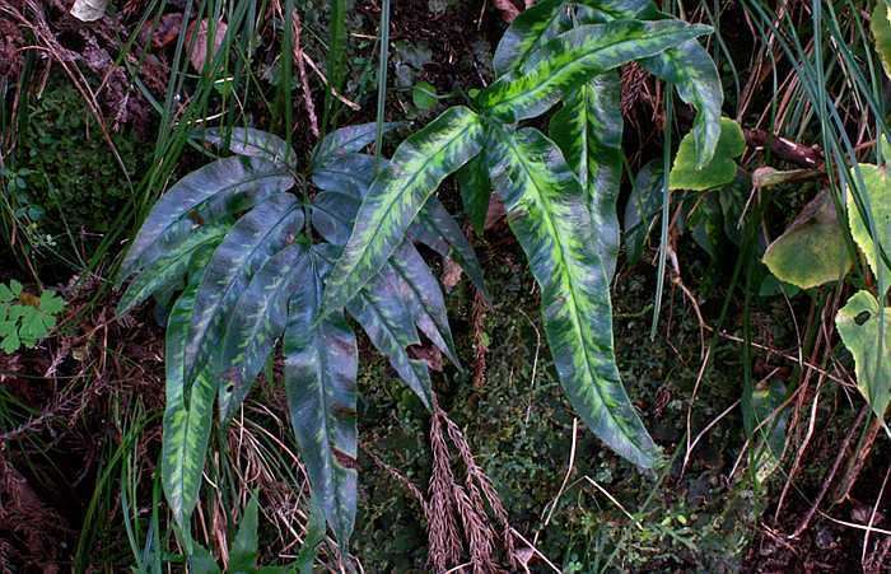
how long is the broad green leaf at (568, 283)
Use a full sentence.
The span of the broad green leaf at (568, 283) along its longest direction is 6.0 inches.

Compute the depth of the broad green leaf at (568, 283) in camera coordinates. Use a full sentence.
The z-distance from the camera to the broad green leaf at (568, 283) is 21.9 inches.

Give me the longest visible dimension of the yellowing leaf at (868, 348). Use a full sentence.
In real life, the yellowing leaf at (868, 348) is about 2.5 inches long.

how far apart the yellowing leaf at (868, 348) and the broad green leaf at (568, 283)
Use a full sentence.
Between the yellowing leaf at (868, 348) and the broad green leaf at (568, 283), the distance is 7.0 inches.

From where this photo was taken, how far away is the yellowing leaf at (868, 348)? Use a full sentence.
The z-distance from the camera to the yellowing leaf at (868, 348) is 25.0 inches.

